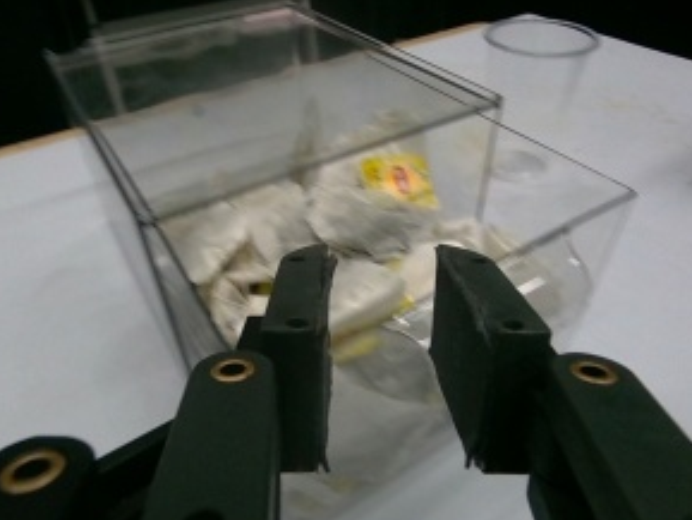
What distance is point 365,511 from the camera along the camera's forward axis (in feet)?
0.661

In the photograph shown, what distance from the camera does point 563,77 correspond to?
319mm

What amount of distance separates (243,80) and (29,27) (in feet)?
4.725

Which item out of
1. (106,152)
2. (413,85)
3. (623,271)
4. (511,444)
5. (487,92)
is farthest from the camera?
(623,271)

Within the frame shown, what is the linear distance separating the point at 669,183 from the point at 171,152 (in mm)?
343

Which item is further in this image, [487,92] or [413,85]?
[413,85]

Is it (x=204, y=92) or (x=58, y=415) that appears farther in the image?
(x=204, y=92)

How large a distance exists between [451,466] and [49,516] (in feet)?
0.629

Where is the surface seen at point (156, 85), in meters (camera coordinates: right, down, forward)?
(-0.117, -0.108, 0.316)

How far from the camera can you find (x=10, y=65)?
1.486 m

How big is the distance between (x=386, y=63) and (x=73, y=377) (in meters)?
0.223

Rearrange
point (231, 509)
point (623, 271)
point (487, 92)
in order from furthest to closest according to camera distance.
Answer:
point (623, 271) > point (487, 92) > point (231, 509)

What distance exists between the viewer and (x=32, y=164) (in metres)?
0.409

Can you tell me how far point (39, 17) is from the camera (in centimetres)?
139.7

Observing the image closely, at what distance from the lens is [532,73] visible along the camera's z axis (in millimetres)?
317

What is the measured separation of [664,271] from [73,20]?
1.923 meters

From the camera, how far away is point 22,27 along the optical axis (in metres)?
1.410

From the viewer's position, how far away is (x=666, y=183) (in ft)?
1.214

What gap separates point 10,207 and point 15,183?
3.4 centimetres

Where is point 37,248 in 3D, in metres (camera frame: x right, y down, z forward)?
(-0.199, -0.008, 0.328)

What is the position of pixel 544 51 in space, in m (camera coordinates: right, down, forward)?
(0.130, -0.137, 0.342)

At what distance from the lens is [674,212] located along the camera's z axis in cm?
34.6

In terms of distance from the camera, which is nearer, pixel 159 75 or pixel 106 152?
pixel 106 152
